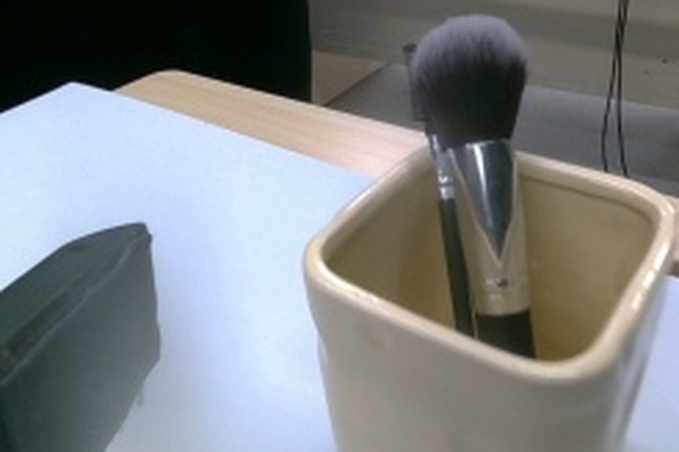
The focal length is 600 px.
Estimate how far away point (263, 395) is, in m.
0.251
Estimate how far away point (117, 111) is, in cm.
49.7
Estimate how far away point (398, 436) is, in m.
0.160
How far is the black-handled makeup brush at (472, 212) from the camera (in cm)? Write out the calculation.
True size ≈ 9.0 cm
Edge pixels: (467, 17), (476, 326)
Size in the image = √((476 - 467)² + (326 - 17)²) = 309 px
Depth = focal length × true size / size in the image = 600 × 9.0 / 309 = 17.5 cm
